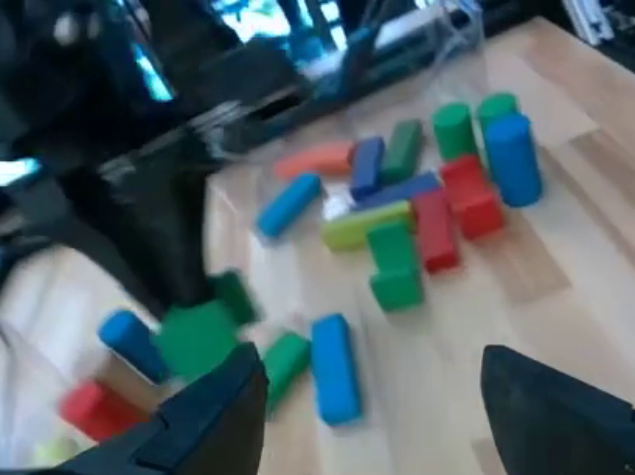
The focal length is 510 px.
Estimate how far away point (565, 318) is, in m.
0.291
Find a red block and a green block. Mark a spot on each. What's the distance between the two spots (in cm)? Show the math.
Red block: at (97, 410), depth ≈ 32.0 cm
Green block: at (196, 342), depth ≈ 22.1 cm
Offset across the image ≈ 10.5 cm
Depth offset = 32.0 - 22.1 = 9.9 cm
Straight-line distance = √(offset across the image² + depth offset²) = √(10.5² + 9.9²) = 14.4 cm
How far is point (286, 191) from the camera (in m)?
0.476
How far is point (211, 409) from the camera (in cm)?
7.4
